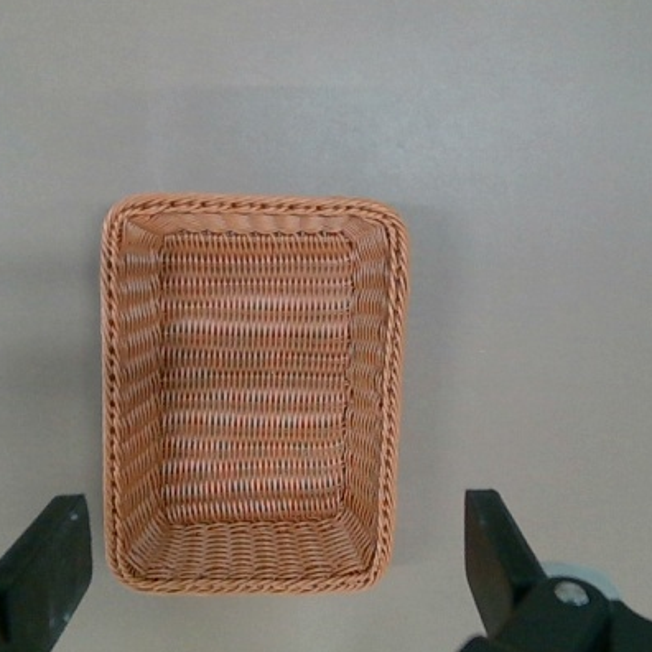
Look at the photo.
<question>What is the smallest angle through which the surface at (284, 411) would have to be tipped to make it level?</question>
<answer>1°</answer>
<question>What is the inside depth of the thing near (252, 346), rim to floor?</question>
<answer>57 mm</answer>
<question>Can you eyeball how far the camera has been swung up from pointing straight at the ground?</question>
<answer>13°</answer>
